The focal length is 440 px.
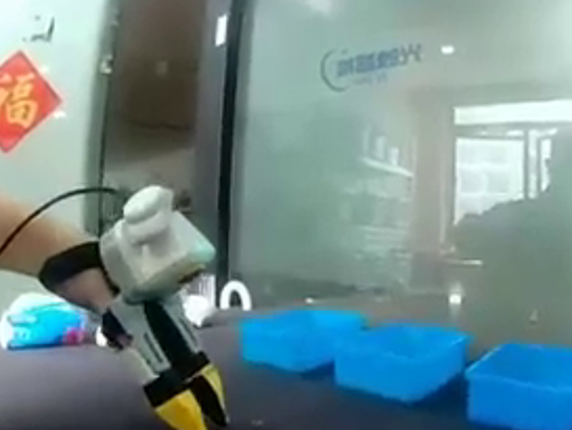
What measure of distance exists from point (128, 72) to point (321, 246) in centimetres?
135.4

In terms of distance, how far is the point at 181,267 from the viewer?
326 mm

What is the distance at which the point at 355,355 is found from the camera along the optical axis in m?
0.473

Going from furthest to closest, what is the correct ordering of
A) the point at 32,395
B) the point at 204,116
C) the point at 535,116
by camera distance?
the point at 204,116 → the point at 535,116 → the point at 32,395

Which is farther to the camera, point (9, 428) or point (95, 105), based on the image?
point (95, 105)

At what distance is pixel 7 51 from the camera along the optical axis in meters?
1.538

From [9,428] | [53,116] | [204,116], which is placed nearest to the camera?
[9,428]

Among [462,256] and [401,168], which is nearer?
[462,256]

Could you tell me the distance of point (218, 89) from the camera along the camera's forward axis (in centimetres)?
112.0

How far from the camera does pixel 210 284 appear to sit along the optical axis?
0.905 metres

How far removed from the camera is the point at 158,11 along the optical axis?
1657 millimetres

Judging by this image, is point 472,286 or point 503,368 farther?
point 472,286

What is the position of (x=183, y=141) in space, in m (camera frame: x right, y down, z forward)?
(-0.370, -0.272, 1.572)

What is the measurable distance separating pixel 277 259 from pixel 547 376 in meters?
0.672

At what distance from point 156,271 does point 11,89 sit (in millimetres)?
1740

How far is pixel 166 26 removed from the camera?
1.617 meters

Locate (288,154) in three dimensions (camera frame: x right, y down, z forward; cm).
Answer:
(0.4, -13.8, 100.4)

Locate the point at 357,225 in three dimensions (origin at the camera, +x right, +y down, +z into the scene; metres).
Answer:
(0.139, 0.020, 0.865)

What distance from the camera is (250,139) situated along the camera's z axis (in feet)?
3.602

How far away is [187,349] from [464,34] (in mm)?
696

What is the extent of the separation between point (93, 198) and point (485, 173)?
161.0 cm

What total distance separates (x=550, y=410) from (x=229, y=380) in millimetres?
358

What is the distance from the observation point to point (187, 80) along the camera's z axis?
5.076 feet
